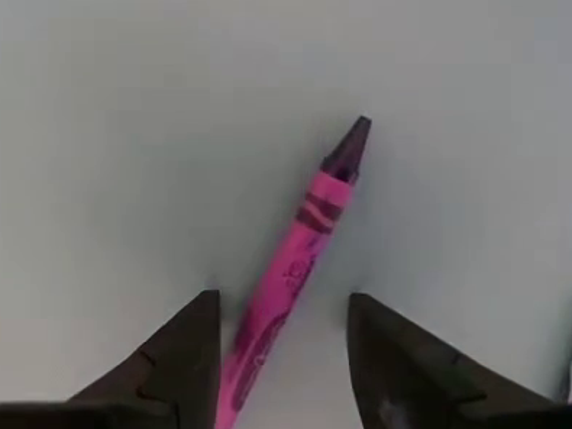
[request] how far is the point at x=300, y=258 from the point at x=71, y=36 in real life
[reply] Around 0.065 metres.
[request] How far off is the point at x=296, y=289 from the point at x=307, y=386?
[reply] Around 0.032 metres.
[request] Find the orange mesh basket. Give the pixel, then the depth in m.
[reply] No orange mesh basket visible.
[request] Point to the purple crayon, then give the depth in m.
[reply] x=293, y=267, 0.101 metres
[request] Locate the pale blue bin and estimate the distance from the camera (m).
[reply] Not in this picture.
